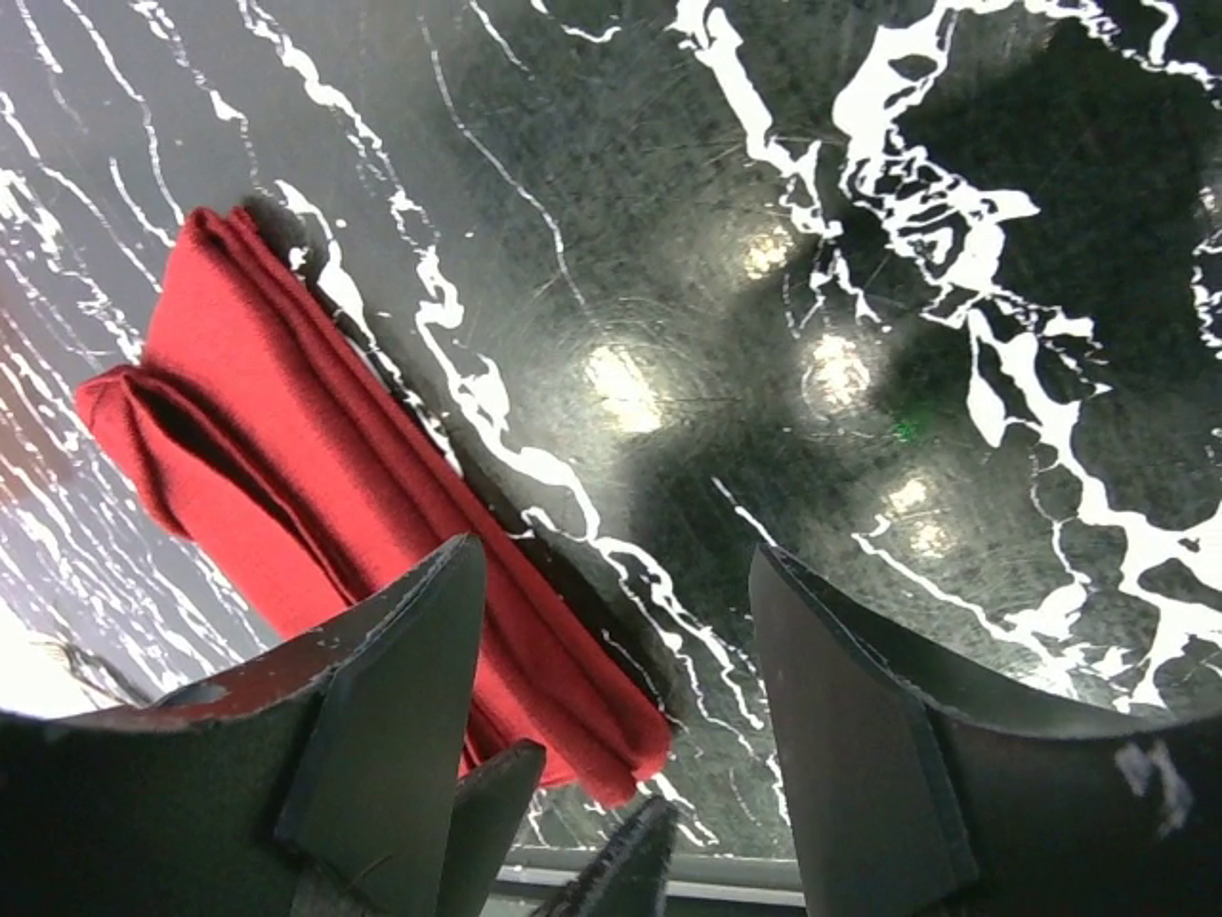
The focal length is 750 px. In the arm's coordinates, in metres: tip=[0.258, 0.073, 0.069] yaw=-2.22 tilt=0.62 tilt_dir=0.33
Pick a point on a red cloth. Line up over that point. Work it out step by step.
Red cloth: pixel (264, 447)
Where the gripper would land: (731, 437)
Error right in the picture ≈ -0.190 m
Error up in the picture ≈ -0.050 m
Picture right, in the arm's axes = (cos(yaw), sin(yaw)) = (cos(-2.22), sin(-2.22)) = (-0.605, -0.797)
Picture up, in the arm's axes = (-sin(yaw), cos(yaw)) = (0.797, -0.605)
Move = error right * picture right + error up * picture up = -0.190 * (-0.605, -0.797) + (-0.050) * (0.797, -0.605) = (0.075, 0.182) m
Goal = tip + move = (0.258, 0.073) + (0.075, 0.182) = (0.333, 0.255) m
Length of the move = sqrt(0.075^2 + 0.182^2) = 0.197 m
Already lined up (within 0.02 m)? 0.197 >= 0.02, so no
